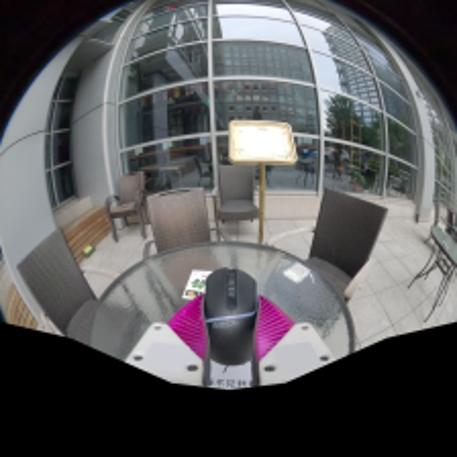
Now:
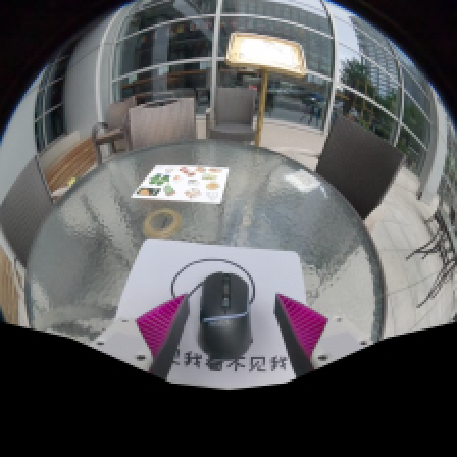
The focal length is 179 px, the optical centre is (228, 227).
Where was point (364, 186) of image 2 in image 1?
[353, 249]
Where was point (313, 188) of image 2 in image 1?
[304, 277]
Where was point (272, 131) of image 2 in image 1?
[273, 203]
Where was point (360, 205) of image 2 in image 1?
[349, 266]
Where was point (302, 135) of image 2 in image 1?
[300, 200]
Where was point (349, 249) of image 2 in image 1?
[328, 316]
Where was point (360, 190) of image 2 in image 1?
[350, 253]
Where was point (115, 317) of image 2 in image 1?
[192, 371]
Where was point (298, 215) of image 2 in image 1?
[294, 301]
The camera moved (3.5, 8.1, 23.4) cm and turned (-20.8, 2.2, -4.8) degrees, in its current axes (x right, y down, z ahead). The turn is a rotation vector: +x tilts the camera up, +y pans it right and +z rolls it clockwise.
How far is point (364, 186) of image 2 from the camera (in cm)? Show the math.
Match in image 1: (353, 249)
Lens distortion: too large to triangulate
Estimated depth ~ 76.7 cm
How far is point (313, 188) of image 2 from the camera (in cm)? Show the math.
Match in image 1: (304, 277)
Lens distortion: too large to triangulate
Estimated depth ~ 42.7 cm
